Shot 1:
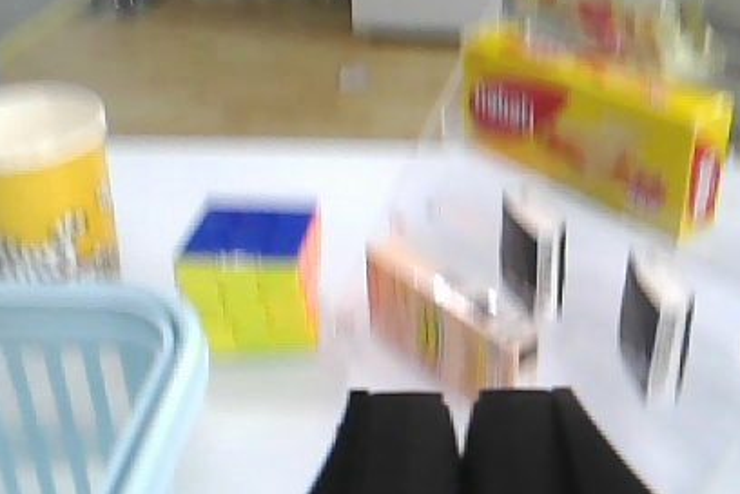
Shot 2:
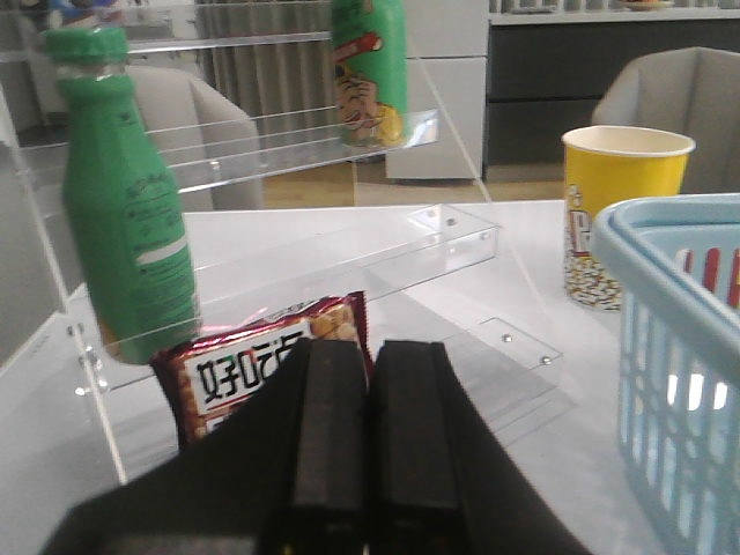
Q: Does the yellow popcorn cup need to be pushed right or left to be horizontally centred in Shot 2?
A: left
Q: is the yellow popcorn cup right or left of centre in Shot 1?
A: left
